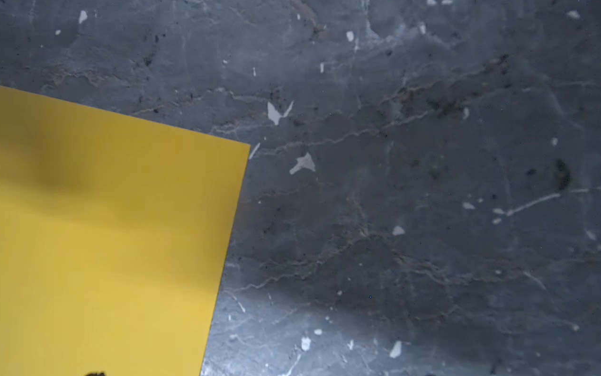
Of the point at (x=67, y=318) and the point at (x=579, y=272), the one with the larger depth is the point at (x=67, y=318).
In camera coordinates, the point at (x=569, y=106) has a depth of 12.8 cm.
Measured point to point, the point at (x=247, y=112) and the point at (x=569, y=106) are 12.0 cm apart.
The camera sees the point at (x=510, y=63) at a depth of 13.1 cm.
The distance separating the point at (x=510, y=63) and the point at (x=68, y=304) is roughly 22.2 cm.
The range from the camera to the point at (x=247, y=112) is 14.2 cm.
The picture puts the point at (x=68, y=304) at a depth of 15.0 cm.
